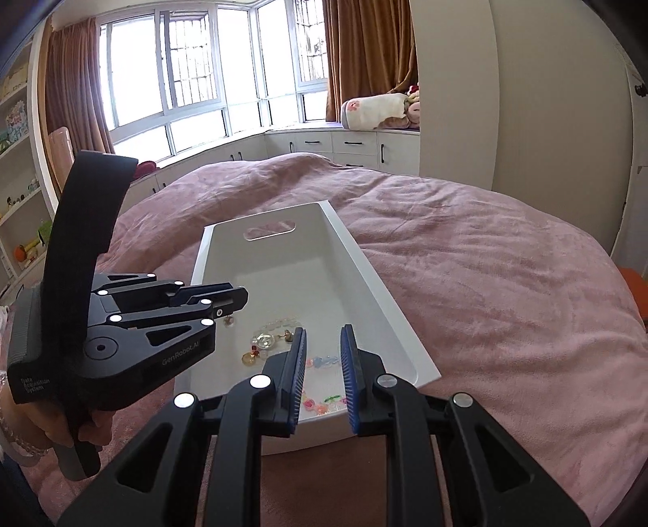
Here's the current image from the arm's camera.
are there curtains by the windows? yes, there are
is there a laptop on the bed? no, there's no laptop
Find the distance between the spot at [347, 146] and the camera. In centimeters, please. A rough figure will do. 162 centimeters.
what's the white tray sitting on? the pink bedspread
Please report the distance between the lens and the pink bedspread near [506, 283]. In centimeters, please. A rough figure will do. 30 centimeters.
